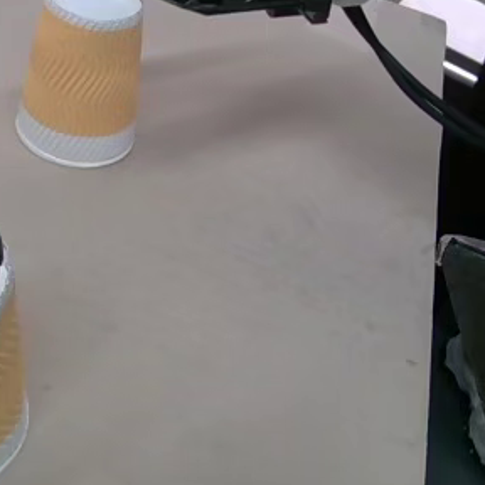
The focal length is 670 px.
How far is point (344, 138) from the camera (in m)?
0.445
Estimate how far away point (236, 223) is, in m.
0.360
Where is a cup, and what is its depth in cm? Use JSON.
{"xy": [83, 83], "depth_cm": 35.6}
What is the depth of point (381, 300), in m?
0.337
